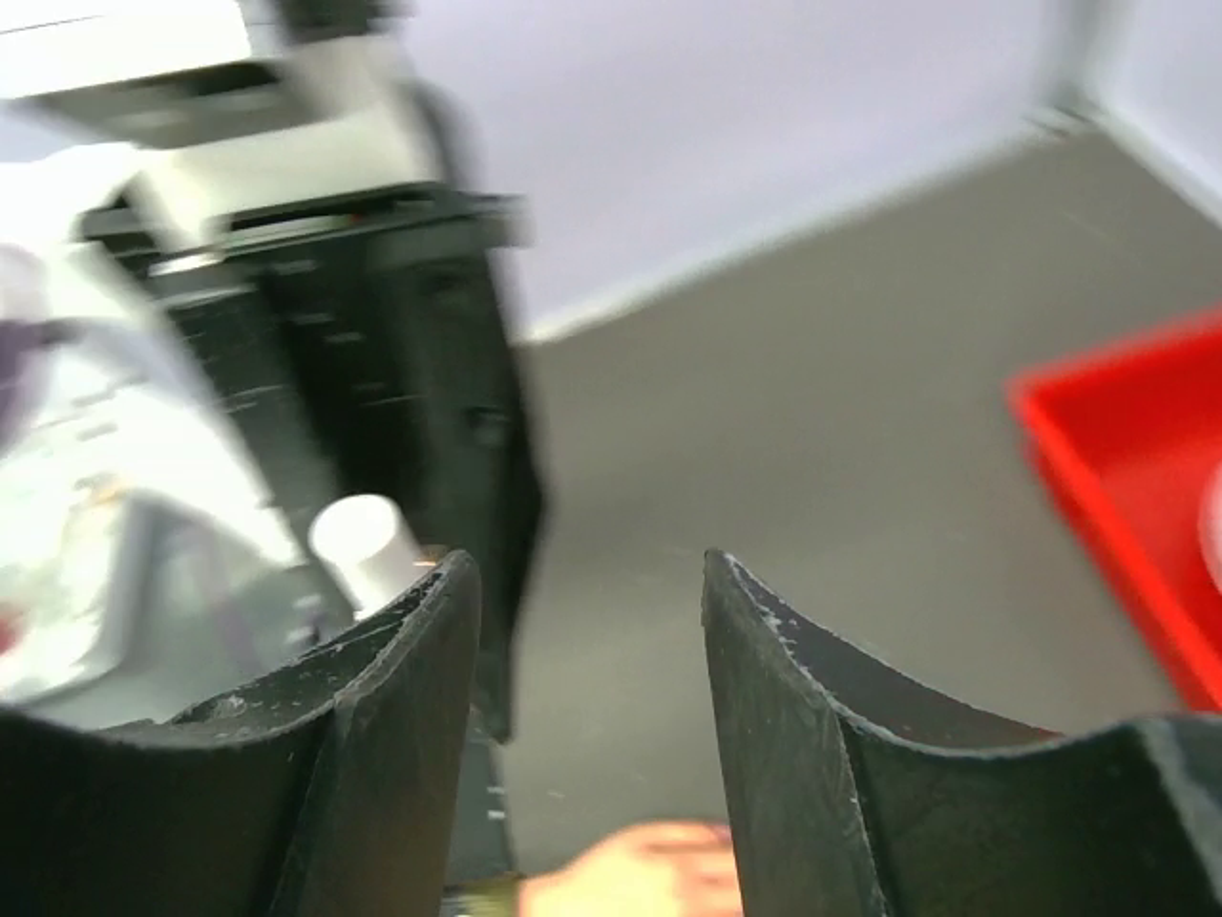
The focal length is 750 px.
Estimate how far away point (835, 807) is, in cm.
6.5
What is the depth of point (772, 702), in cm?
8.9
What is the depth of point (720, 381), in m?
0.678
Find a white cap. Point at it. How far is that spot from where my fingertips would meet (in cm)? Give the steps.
Where the fingertips would meet: at (592, 566), depth: about 14.9 cm
White cap: at (363, 539), depth: about 15.0 cm
Forward = object depth - fingertip depth = 15.0 - 14.9 = 0.1 cm
Right of the fingertips: about -4.6 cm
Down from the fingertips: about -0.5 cm
Total distance = sqrt(forward^2 + right^2 + down^2) = sqrt(0.1^2 + (-4.6)^2 + (-0.5)^2) = 4.6 cm
